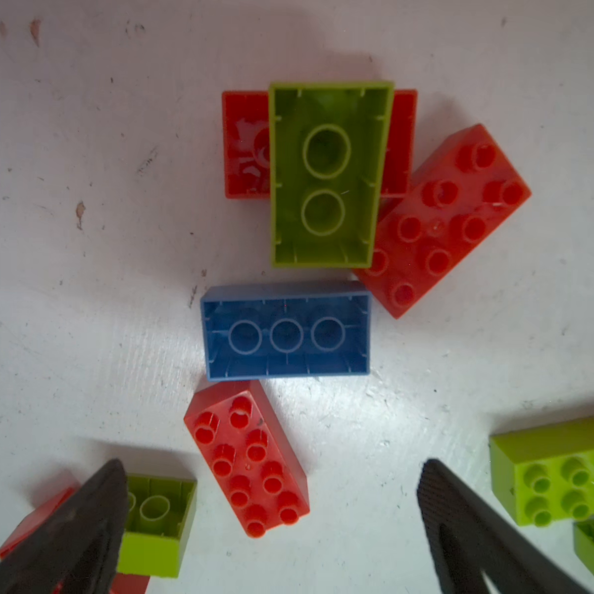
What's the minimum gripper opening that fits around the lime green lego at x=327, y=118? 0.031 metres.
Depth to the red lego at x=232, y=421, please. 0.138 metres.
